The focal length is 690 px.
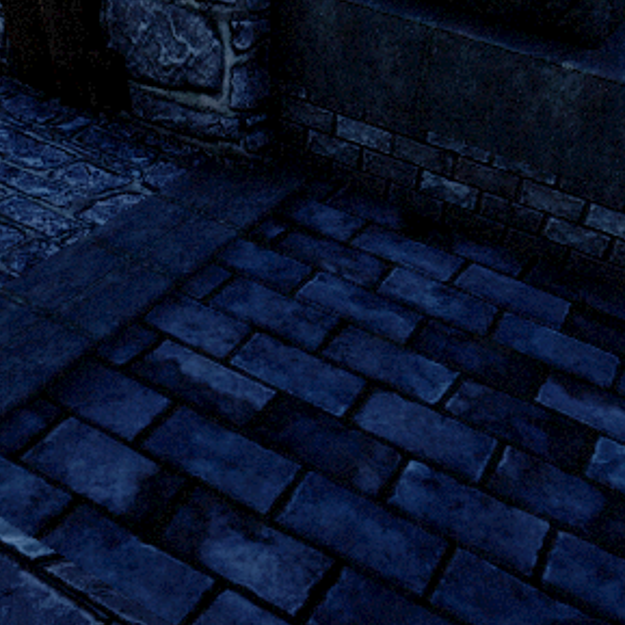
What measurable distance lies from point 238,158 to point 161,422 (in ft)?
6.55

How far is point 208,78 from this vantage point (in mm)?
4043

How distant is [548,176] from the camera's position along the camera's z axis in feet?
11.7

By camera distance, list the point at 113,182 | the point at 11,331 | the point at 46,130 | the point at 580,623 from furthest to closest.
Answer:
1. the point at 46,130
2. the point at 113,182
3. the point at 11,331
4. the point at 580,623

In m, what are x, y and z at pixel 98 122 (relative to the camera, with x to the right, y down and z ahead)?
(-1.33, -1.19, 4.66)

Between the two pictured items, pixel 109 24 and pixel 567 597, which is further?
pixel 109 24

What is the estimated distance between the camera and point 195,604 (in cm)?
227

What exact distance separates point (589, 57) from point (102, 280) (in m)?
2.58

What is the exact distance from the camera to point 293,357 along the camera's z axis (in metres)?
3.16

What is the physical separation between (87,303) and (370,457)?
151cm

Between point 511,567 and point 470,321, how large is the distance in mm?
1341

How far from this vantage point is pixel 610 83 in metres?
3.16

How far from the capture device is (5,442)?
8.94 ft

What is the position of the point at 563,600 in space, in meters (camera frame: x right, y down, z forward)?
(0.88, 1.01, 2.29)

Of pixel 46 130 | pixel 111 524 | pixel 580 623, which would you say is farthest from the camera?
pixel 46 130

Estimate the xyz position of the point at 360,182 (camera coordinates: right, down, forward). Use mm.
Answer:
(309, -770, 4254)

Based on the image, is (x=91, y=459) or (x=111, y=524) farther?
(x=91, y=459)

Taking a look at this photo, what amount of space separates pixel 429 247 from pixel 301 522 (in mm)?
1904

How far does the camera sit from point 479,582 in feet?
7.64

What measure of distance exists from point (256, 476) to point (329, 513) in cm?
32

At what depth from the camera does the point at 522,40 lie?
343 cm

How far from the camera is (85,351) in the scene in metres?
3.10

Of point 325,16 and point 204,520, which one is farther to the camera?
point 325,16
